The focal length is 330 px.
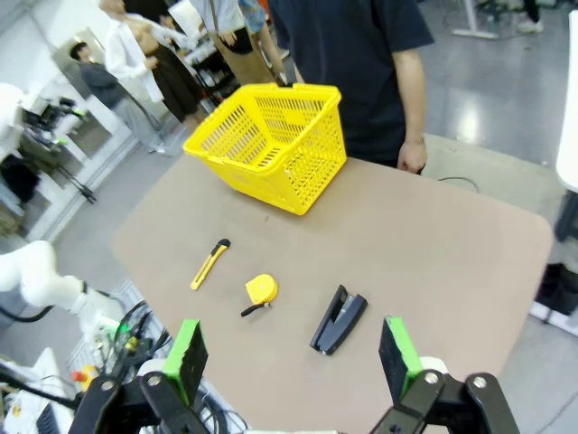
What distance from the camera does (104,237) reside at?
9.738 feet

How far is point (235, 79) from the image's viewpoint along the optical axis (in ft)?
10.268

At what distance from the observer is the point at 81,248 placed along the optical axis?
122.74 inches

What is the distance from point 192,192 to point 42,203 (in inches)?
153.91

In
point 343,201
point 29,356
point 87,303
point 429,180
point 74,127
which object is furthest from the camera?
point 74,127

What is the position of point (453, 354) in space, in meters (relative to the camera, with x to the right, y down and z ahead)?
(0.252, 0.202, 0.433)

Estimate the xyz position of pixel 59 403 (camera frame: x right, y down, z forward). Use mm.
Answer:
(-529, 413, 534)

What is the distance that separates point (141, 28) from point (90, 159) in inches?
98.38

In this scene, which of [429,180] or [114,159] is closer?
[429,180]

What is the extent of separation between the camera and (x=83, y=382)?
81.8 centimetres

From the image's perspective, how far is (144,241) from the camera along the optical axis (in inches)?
37.88

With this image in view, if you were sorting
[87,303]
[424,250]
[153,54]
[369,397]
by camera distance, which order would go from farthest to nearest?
[153,54] → [87,303] → [424,250] → [369,397]

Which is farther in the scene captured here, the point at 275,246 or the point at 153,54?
the point at 153,54

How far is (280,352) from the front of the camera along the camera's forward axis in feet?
1.848

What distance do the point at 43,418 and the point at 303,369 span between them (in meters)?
1.006

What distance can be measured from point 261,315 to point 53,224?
4405mm

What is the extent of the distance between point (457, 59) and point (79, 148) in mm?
4487

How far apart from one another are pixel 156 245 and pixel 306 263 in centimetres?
50.6

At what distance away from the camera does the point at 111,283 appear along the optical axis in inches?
96.45

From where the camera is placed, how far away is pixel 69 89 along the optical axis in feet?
10.729

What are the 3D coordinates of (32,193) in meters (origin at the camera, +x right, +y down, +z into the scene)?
(-3.375, -0.385, 3.343)

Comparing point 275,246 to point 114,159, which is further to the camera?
point 114,159

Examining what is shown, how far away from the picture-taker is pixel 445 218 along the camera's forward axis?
578 mm
